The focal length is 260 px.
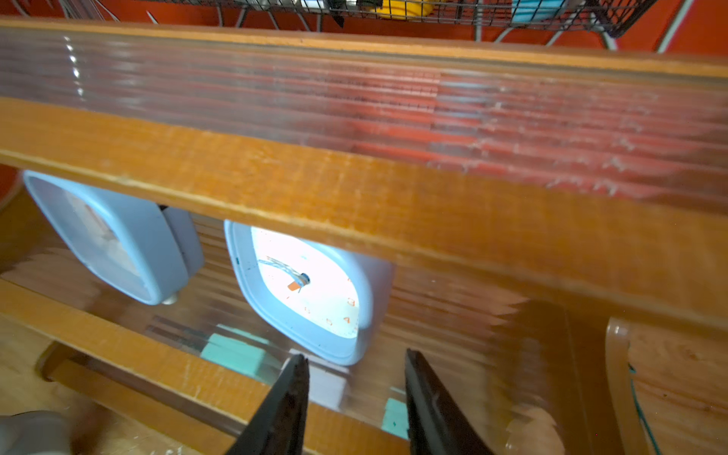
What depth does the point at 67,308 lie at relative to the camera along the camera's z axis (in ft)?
0.62

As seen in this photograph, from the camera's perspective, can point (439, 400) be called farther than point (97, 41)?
No

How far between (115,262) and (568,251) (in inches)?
10.17

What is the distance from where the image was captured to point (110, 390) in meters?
0.28

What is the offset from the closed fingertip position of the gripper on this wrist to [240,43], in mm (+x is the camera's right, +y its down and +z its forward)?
(-57, -132, 28)

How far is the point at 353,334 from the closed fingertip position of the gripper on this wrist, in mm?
55

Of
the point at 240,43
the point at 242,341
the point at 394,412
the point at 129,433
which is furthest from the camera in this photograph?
the point at 129,433

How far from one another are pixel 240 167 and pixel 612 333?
7.77 inches

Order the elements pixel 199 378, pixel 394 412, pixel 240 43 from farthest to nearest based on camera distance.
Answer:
pixel 394 412 > pixel 199 378 > pixel 240 43

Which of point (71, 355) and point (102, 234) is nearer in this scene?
point (102, 234)

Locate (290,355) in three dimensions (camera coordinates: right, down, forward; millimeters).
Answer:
(-66, 126, 257)

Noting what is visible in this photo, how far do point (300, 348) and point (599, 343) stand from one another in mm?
242

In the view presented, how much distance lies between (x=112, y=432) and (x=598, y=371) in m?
0.44

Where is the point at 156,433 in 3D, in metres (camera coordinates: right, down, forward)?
(-0.213, 0.211, 0.272)

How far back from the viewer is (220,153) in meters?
0.07

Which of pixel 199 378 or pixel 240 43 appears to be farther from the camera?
pixel 199 378

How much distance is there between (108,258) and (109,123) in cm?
16.3

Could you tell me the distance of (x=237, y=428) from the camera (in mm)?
266

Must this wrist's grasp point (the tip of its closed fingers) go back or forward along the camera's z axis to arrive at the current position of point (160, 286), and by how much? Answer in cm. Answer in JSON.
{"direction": "forward", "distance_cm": 6.9}

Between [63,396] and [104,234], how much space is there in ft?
0.92

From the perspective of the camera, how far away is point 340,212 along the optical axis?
54 millimetres

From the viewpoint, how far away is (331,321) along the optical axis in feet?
0.51

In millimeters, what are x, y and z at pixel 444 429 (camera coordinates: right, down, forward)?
(21, 46, 61)

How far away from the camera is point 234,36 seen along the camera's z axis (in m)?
0.12

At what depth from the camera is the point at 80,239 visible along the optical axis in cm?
18.3

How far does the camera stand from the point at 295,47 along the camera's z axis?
0.12m

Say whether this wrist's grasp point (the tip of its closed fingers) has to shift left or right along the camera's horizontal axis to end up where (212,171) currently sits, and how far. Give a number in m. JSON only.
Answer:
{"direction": "left", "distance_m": 0.036}
